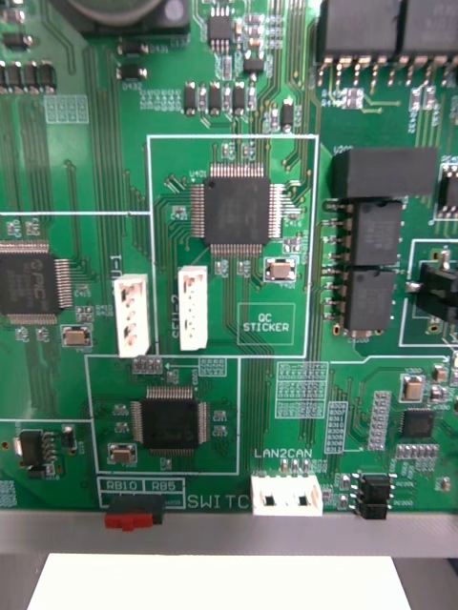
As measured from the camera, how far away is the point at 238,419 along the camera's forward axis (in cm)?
21.6

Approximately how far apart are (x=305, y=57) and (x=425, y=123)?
64 millimetres

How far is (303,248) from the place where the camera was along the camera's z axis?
19.0cm

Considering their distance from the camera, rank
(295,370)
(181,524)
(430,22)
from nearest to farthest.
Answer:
(430,22) < (295,370) < (181,524)

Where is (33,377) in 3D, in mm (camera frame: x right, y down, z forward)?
(-109, 41, 213)

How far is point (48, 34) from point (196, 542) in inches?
11.46

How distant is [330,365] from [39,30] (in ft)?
0.71

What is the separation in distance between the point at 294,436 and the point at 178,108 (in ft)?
0.61

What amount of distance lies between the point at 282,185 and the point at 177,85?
0.07m

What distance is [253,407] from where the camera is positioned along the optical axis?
0.21 metres

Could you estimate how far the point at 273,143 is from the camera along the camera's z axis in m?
0.18

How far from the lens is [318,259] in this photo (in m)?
0.19

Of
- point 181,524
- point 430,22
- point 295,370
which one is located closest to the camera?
point 430,22

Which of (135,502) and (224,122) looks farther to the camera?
(135,502)

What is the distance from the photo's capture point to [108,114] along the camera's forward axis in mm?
177

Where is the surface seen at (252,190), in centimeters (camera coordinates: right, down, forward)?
(1.4, -5.7, 18.3)

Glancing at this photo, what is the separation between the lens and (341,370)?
0.21 meters

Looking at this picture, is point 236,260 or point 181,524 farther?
point 181,524

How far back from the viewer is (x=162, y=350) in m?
0.21

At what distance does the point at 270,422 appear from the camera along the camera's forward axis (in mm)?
216

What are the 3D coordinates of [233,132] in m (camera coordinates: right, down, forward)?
(0.004, -0.082, 0.177)

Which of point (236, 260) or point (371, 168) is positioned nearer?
point (371, 168)
